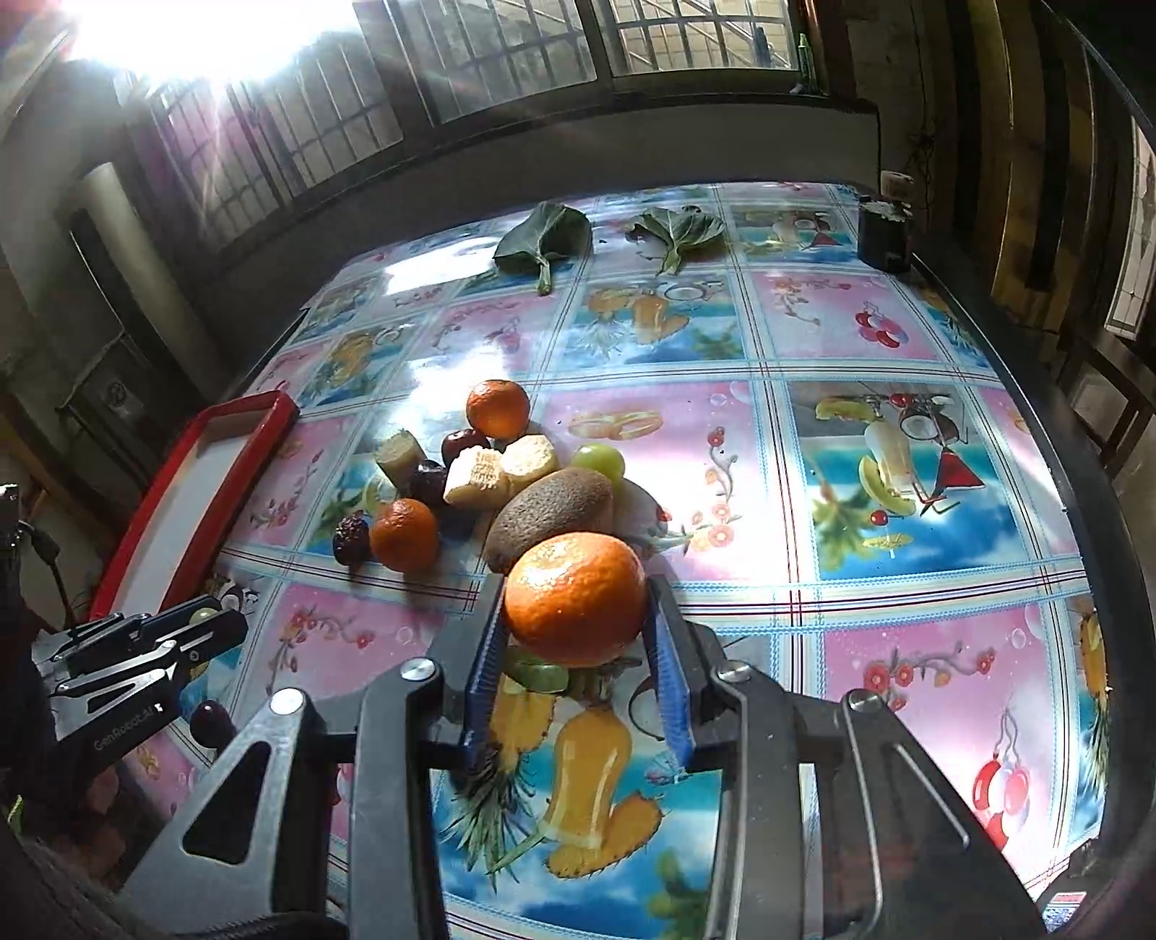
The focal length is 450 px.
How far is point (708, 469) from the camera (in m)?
0.214
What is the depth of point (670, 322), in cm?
30.3
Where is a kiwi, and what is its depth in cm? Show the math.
Pixel: (551, 515)
Endpoints: (486, 539), (614, 489)
Size in pixels = sqrt((614 - 486)^2 + (539 - 489)^2) = 137 px
True size ≈ 5.7 cm
Distance = focal length * true size / size in pixels = 450 * 5.7 / 137 = 18.7 cm
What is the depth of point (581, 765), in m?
0.141
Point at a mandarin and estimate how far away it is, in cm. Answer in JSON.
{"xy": [575, 599], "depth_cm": 9.9}
